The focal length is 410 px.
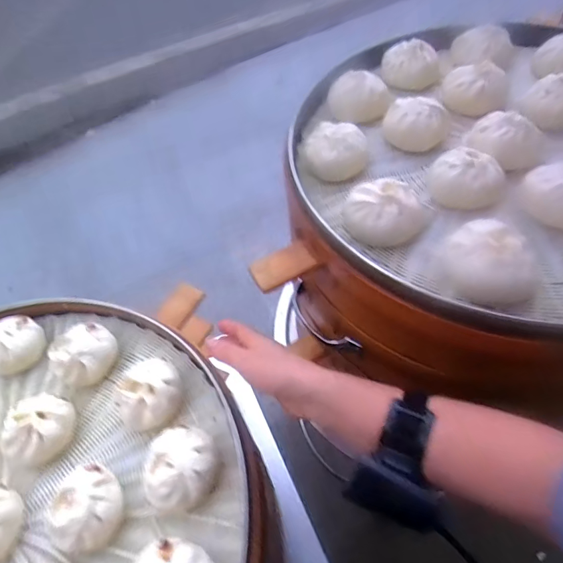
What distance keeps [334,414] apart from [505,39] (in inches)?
20.75

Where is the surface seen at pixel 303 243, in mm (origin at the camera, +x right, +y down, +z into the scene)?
(24, -41, 445)

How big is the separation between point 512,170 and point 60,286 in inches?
72.78

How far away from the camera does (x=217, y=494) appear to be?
0.392m

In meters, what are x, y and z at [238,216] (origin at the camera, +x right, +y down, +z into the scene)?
(-0.186, -0.281, 1.767)

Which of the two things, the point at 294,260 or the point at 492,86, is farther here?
the point at 492,86

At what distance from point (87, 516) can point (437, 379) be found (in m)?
0.355

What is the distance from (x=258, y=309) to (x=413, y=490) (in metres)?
1.401

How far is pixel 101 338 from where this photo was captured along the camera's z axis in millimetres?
463

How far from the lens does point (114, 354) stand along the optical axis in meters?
0.476

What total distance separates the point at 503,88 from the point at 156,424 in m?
0.567

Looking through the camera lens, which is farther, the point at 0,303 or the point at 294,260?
the point at 0,303

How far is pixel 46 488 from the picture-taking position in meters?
0.407

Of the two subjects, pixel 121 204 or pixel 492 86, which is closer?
pixel 492 86

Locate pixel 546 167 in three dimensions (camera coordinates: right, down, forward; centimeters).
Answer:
(27.2, -11.7, 41.7)

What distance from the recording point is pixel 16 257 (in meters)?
1.849

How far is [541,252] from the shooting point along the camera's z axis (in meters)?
0.404

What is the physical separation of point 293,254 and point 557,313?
252 mm

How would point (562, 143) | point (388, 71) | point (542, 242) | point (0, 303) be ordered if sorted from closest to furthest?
1. point (542, 242)
2. point (562, 143)
3. point (388, 71)
4. point (0, 303)

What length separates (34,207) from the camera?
6.714 ft

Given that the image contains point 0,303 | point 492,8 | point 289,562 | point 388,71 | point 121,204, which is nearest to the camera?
point 388,71

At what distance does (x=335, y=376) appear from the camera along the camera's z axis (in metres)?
0.356

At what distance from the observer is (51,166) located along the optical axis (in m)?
2.317
